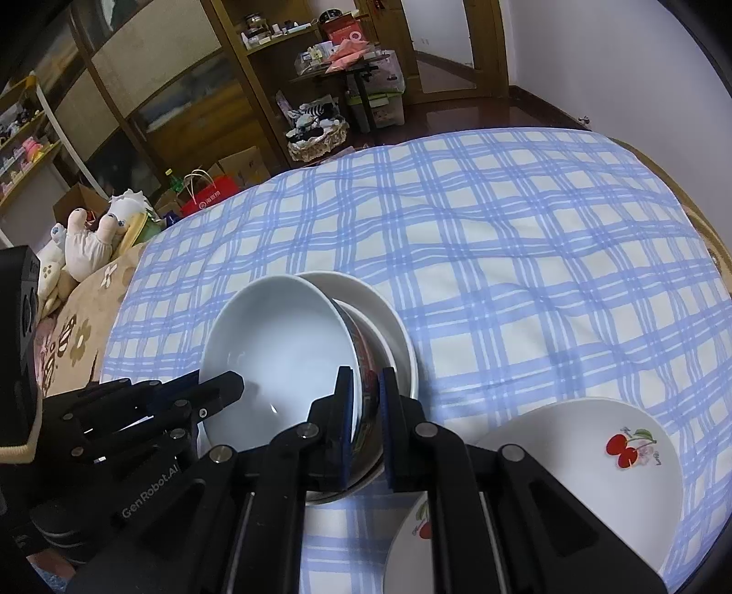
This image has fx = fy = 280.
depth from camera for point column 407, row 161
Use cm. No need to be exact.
Estimated at 32 centimetres.
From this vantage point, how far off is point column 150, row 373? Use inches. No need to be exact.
Approximately 10 inches.
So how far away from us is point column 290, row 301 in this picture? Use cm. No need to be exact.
It's roughly 15 centimetres from the lens.
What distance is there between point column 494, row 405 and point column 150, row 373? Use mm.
Somewhere around 358 millimetres.
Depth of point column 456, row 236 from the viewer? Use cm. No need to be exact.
Close to 23 centimetres.
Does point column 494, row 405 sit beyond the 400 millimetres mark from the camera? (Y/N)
N
